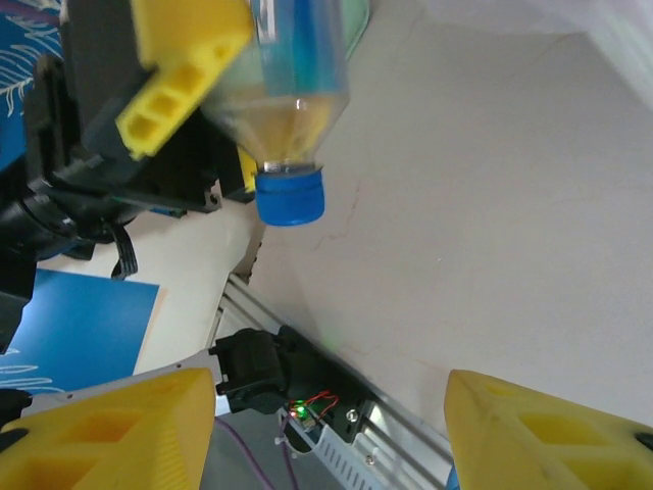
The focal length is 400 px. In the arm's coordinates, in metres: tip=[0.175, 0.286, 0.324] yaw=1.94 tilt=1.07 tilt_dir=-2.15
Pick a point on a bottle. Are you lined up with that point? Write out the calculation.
Bottle: pixel (298, 82)
Going straight down, the gripper lands at: (636, 385)
Gap right in the image ≈ -0.023 m
Gap up in the image ≈ 0.105 m
Image right, in the arm's axes = (cos(yaw), sin(yaw)) = (cos(1.94), sin(1.94)) = (-0.361, 0.933)
Image up, in the arm's axes = (-sin(yaw), cos(yaw)) = (-0.933, -0.361)
Move = gap right · image right + gap up · image up = -0.023 · (-0.361, 0.933) + 0.105 · (-0.933, -0.361) = (-0.090, -0.059) m
Goal = tip + move = (0.175, 0.286) + (-0.090, -0.059) = (0.085, 0.227) m
Length of the move = √((-0.090)² + (-0.059)²) = 0.108 m
Lined up (within 0.02 m)? 0.108 ≥ 0.02, so no
